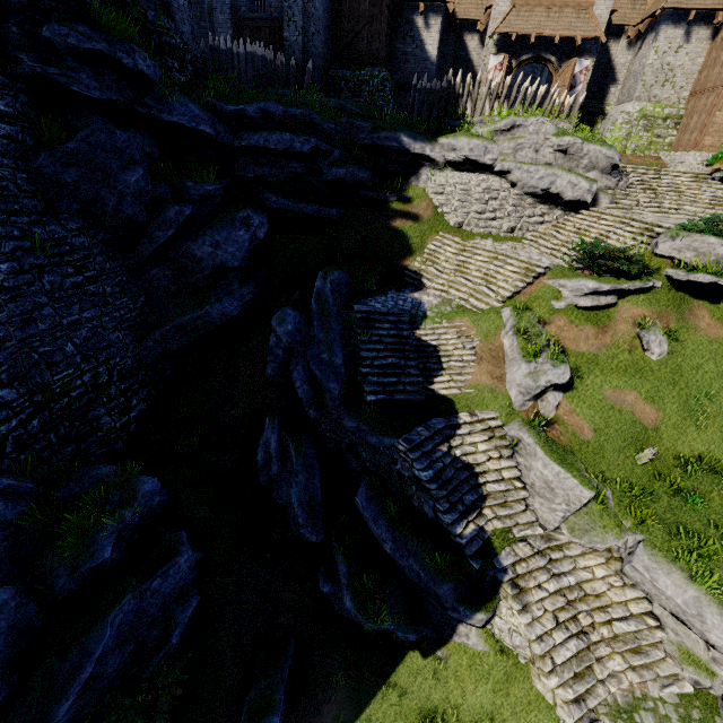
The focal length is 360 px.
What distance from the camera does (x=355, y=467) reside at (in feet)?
42.4

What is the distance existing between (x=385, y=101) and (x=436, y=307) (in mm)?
14296

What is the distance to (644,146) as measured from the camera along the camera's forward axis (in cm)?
2216

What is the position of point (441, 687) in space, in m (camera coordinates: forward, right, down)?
(10.16, 2.24, 9.16)

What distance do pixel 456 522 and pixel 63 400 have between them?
39.7 ft

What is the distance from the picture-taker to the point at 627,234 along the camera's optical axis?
48.9 feet

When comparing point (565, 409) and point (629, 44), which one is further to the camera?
point (629, 44)

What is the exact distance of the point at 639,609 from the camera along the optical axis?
32.6 ft

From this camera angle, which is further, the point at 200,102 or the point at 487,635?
the point at 200,102

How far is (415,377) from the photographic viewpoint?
1329 centimetres

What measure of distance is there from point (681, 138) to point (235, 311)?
2705 cm

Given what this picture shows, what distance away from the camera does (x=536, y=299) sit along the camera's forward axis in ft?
47.2

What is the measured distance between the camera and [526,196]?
18.1m

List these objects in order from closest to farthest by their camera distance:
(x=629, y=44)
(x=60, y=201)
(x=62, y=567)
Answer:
(x=62, y=567)
(x=60, y=201)
(x=629, y=44)

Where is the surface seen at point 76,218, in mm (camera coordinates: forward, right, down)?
(10578, -8347, -4182)

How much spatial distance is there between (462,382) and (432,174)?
11.2 meters

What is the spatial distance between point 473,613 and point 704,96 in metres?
28.4

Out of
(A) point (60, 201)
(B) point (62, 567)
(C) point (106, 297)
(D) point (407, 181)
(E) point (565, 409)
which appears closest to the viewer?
(B) point (62, 567)

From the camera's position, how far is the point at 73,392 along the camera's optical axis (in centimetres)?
1096

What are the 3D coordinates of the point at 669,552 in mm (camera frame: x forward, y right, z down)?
(9602, 8176, 5086)

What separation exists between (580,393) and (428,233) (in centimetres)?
1038

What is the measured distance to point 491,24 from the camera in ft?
69.9

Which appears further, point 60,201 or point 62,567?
point 60,201
